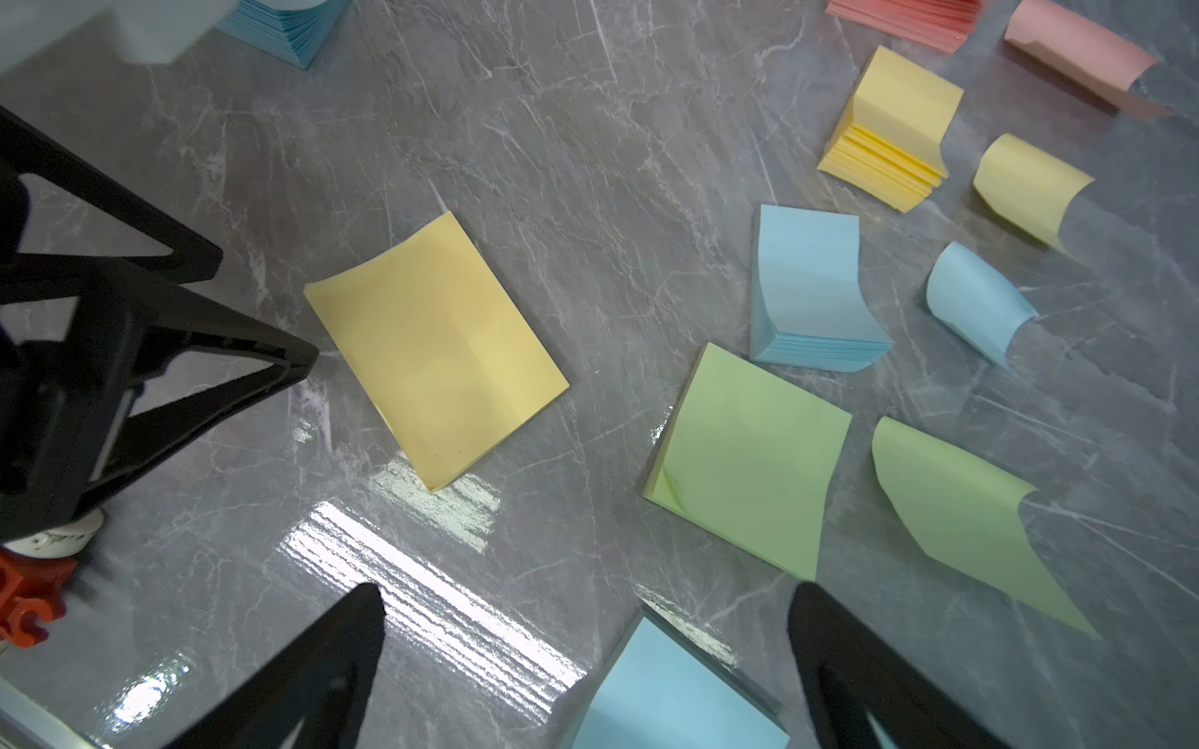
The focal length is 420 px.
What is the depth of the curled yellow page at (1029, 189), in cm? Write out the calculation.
Physical size ≈ 5.2 cm
Endpoints: (980, 164), (1067, 209)
Apparent size = √((1067 − 980)² + (209 − 164)²) = 98 px
Distance from the camera = focal length × physical size ÷ apparent size = 420 × 5.2 ÷ 98 = 22.3 cm
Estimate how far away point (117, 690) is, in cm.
18.5
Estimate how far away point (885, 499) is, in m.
0.206
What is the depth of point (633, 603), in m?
0.196
